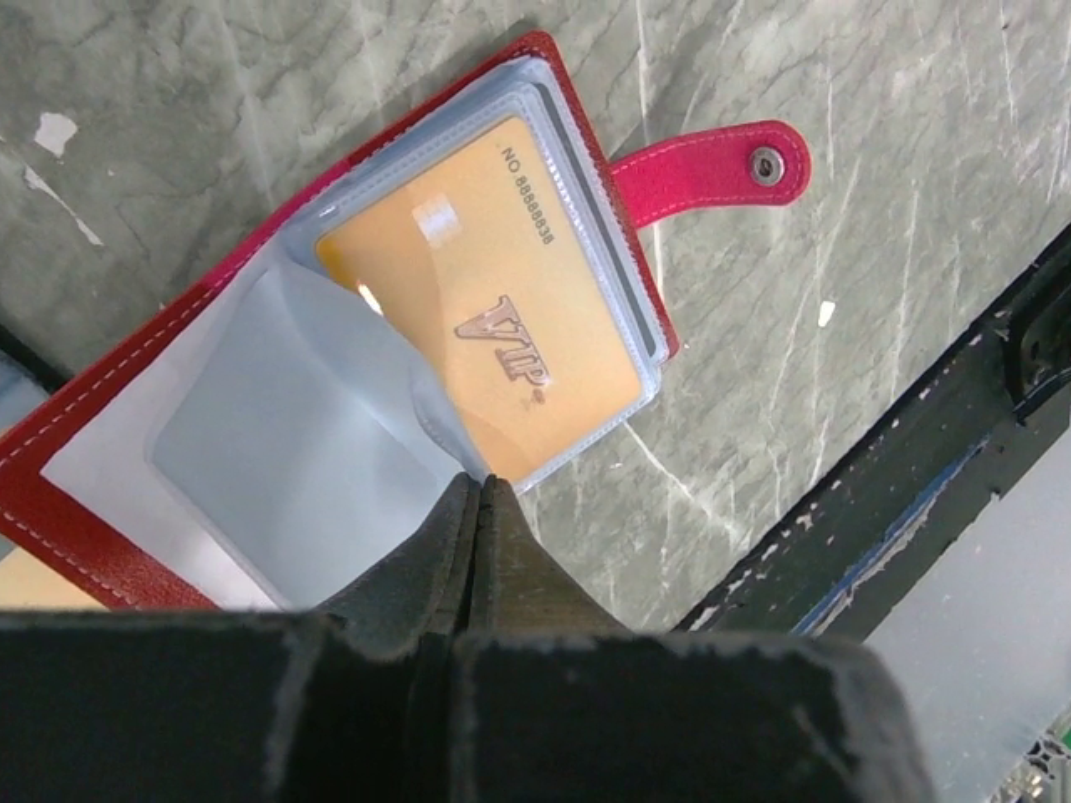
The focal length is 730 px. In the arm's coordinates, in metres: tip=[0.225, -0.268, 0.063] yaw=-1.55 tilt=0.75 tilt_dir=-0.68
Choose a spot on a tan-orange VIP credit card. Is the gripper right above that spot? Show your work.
Tan-orange VIP credit card: at (461, 251)
Going straight down, the gripper lands at: (426, 442)
Offset right in the image ≈ 0.012 m
Offset up in the image ≈ 0.044 m
Image right, in the arm's axes = (cos(yaw), sin(yaw)) = (cos(-1.55), sin(-1.55)) = (0.021, -1.000)
Image up, in the arm's axes = (-sin(yaw), cos(yaw)) = (1.000, 0.021)
Move = offset right × image right + offset up × image up = 0.012 × (0.021, -1.000) + 0.044 × (1.000, 0.021) = (0.044, -0.011) m
Goal = tip + move = (0.225, -0.268) + (0.044, -0.011) = (0.269, -0.279) m
Distance to move = √(0.044² + (-0.011)²) = 0.045 m
Lined up (within 0.02 m)? 0.045 ≥ 0.02, so no
